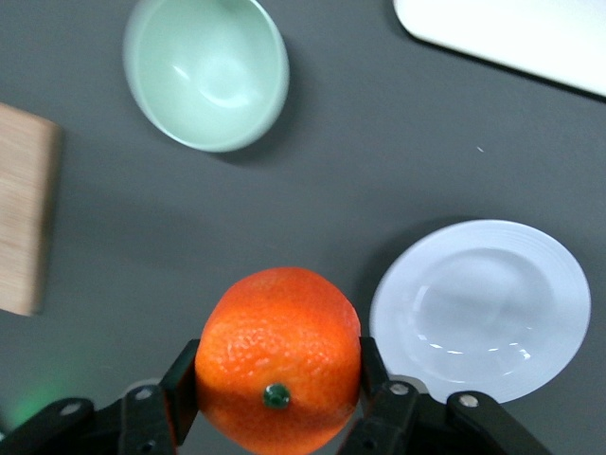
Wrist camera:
the depth at the plate @ (x=480, y=311)?
[A] 24.8 cm
[B] 41.1 cm
B
I need to know which of the bright orange @ (x=278, y=355) and the surface at (x=573, y=329) is farther from the camera.
[A] the surface at (x=573, y=329)
[B] the bright orange @ (x=278, y=355)
A
The surface at (x=239, y=311) vs the surface at (x=552, y=411), which is nearer the lens?
[A] the surface at (x=239, y=311)
[B] the surface at (x=552, y=411)
A
What's the as-the-crow-flies distance from the surface at (x=239, y=311) to the bright orange @ (x=278, y=355)?
[A] 8.4 cm
[B] 4.3 cm
[C] 2.2 cm
C
How far into the scene is the surface at (x=223, y=124), counting from the camera?
[A] 35.9 cm
[B] 64.7 cm
A
The plate @ (x=480, y=311) to the surface at (x=573, y=329), how far?
[A] 2.4 cm
[B] 9.1 cm
[C] 4.7 cm
[D] 17.7 cm
B
In this photo, does the surface at (x=323, y=81) lie less than 60 cm from the point the shot was taken from?
[A] No
[B] Yes
B
